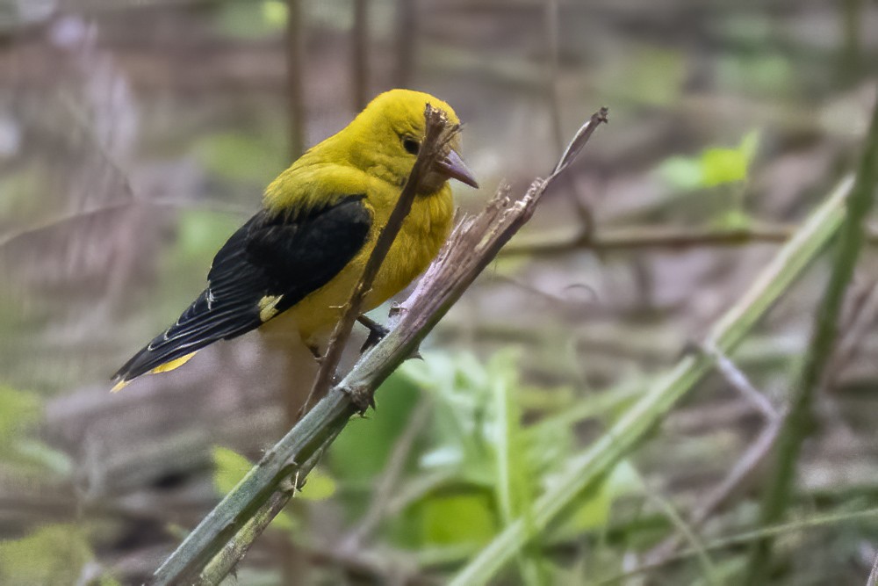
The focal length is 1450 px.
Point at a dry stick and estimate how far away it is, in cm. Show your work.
Location: (380, 249)
Edges: (301, 415), (443, 115)
Span in pixels = √((443 - 301)² + (415 - 115)²) = 332 px
True span ≈ 14.1 cm
Distance from the camera = focal length · true span / span in pixels = 1450 · 14.1 / 332 = 61.6 cm
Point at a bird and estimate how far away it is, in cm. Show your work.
Location: (322, 236)
Edges: (111, 389), (456, 123)
Span in pixels = √((456 - 111)² + (389 - 123)²) = 436 px
True span ≈ 21.7 cm
Distance from the camera = focal length · true span / span in pixels = 1450 · 21.7 / 436 = 72.2 cm
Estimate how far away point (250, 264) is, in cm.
73.0
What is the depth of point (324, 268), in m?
0.735
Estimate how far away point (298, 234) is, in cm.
75.9
